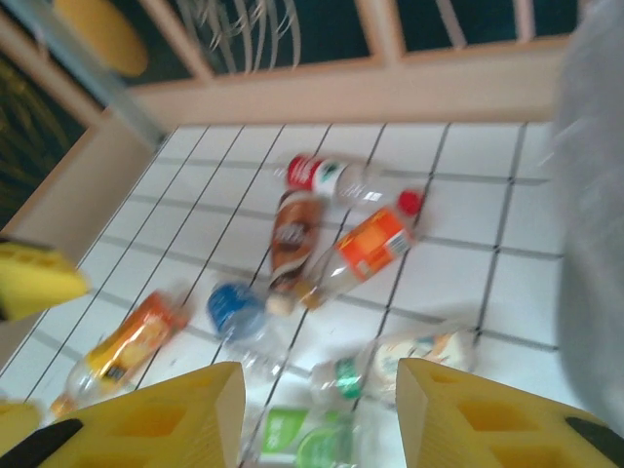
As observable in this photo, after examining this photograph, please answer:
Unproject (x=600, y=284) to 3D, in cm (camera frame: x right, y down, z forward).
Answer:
(10.6, 1.7, 14.0)

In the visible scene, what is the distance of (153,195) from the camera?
2.489 ft

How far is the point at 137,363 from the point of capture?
515 millimetres

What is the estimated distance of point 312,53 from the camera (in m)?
0.563

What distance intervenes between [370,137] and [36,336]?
0.665 m

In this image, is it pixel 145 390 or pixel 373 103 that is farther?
pixel 373 103

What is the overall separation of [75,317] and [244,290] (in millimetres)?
369

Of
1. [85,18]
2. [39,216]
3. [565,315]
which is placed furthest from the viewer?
[39,216]

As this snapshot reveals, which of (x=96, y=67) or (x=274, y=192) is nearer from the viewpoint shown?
(x=274, y=192)

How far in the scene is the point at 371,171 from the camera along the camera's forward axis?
0.559 m

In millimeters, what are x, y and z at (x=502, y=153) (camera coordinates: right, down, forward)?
(250, -111, 502)

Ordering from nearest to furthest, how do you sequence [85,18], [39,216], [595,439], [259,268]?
[595,439], [259,268], [85,18], [39,216]

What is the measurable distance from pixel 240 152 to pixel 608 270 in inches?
26.01

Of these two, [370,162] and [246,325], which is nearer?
[246,325]

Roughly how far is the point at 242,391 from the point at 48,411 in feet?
2.077

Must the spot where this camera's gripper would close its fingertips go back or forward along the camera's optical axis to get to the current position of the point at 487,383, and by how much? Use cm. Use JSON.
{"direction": "back", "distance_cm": 1.8}

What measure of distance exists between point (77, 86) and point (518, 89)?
2.606 feet

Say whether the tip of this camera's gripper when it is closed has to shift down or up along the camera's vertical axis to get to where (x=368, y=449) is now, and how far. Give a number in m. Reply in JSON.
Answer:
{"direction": "down", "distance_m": 0.174}

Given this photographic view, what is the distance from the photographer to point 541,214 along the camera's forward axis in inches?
17.24

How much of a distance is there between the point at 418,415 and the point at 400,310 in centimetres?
37.6

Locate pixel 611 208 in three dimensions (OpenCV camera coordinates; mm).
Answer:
(107, -11, 136)

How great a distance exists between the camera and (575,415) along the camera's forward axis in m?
0.063

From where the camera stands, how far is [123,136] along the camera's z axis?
861mm

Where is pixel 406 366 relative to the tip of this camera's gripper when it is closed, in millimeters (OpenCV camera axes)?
(19, -6, -8)

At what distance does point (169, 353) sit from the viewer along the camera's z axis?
534mm

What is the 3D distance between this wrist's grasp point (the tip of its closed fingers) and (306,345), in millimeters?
381

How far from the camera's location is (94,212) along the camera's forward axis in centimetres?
81.6
